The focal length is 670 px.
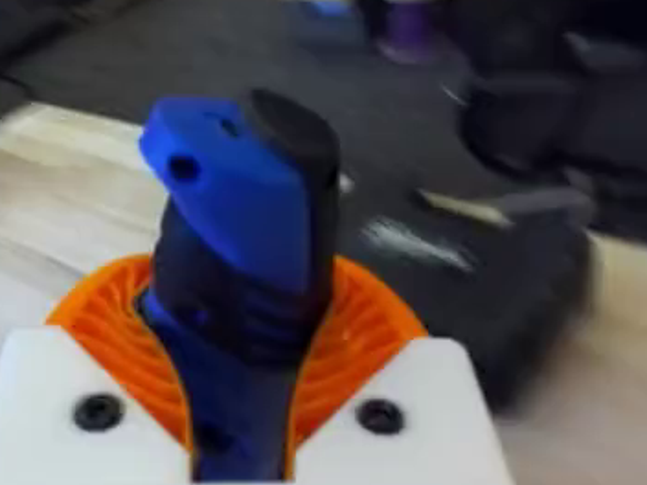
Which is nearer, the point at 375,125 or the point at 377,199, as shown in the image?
the point at 377,199

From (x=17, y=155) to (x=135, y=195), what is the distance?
257mm

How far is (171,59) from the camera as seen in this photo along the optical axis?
355.1 centimetres

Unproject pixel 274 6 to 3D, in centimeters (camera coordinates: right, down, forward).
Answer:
(-29.4, -140.0, 396.1)

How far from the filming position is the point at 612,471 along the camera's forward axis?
47.9 cm

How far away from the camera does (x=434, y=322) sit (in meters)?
0.513

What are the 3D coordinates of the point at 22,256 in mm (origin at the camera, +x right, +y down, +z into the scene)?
(-346, 16, 737)

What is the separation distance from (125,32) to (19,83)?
766 mm

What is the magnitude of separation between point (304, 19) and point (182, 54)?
0.690 metres

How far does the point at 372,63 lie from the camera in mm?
3192

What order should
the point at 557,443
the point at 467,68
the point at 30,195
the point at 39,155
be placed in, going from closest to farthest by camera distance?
the point at 557,443, the point at 30,195, the point at 39,155, the point at 467,68

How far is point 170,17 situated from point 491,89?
3.065 metres

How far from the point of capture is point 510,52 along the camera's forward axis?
1607 mm

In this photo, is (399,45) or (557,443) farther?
(399,45)

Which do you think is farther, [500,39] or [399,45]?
[399,45]

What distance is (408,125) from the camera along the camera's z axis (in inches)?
107.14

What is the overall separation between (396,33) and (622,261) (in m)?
2.666

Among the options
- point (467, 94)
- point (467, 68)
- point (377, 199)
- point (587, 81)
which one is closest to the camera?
point (377, 199)

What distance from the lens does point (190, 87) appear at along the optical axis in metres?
3.254

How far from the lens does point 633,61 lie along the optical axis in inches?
74.04

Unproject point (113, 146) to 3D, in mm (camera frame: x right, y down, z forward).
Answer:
(-298, -137, 920)

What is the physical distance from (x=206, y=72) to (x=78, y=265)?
9.250 feet

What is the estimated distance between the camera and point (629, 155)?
1.556 meters
